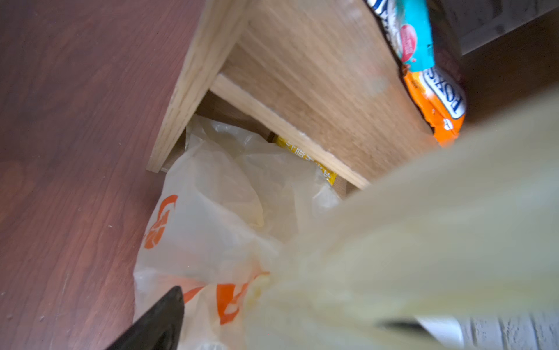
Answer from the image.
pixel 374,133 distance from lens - 14.7cm
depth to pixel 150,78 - 22.2cm
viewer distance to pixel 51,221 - 15.9cm
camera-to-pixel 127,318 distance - 17.6cm
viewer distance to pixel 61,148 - 17.0cm
